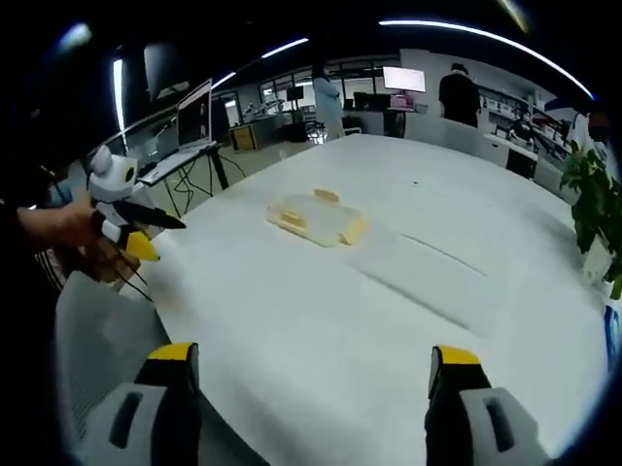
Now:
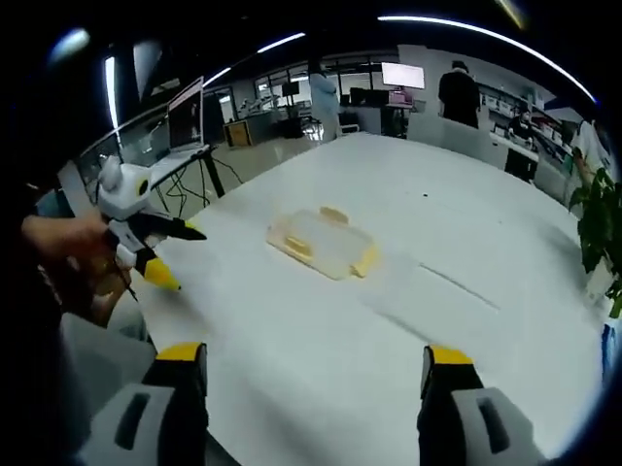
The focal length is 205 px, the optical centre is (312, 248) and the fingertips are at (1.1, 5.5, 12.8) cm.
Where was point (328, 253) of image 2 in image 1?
[319, 225]
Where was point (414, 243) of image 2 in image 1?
[402, 219]
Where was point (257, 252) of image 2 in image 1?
[255, 228]
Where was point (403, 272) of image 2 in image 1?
[389, 241]
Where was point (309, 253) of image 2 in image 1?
[302, 225]
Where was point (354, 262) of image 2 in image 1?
[343, 232]
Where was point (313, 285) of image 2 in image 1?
[304, 251]
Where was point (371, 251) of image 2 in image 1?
[359, 223]
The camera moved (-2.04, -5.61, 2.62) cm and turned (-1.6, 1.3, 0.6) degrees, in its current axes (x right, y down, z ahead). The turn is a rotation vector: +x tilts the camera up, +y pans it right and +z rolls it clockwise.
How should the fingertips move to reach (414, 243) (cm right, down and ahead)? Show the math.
Same point in image 1: (402, 219)
Lens distortion: too large to triangulate
Depth by eye ≈ 32.1 cm
Right of the camera ≈ 17.6 cm
Down from the camera ≈ -0.8 cm
From the fingertips = (right, down, depth) - fingertips = (17.6, -0.8, 32.1) - (1.1, 5.5, 12.8) = (16.5, -6.3, 19.3) cm
Between the fingers? no
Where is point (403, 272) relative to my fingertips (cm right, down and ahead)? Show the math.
Same point in image 1: (389, 241)
Lens distortion: too large to triangulate
Depth by eye ≈ 28.0 cm
Right of the camera ≈ 13.6 cm
Down from the camera ≈ 3.6 cm
From the fingertips = (right, down, depth) - fingertips = (13.6, 3.6, 28.0) - (1.1, 5.5, 12.8) = (12.5, -1.9, 15.2) cm
Between the fingers? no
